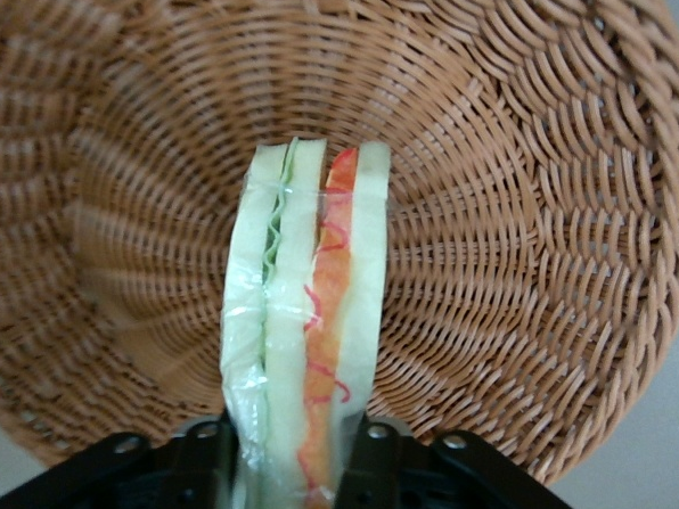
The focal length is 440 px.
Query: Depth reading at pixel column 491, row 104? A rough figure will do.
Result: 18 centimetres
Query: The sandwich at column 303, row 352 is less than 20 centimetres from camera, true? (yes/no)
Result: yes
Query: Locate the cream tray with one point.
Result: I don't see any cream tray in this image.
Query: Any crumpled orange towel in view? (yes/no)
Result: no
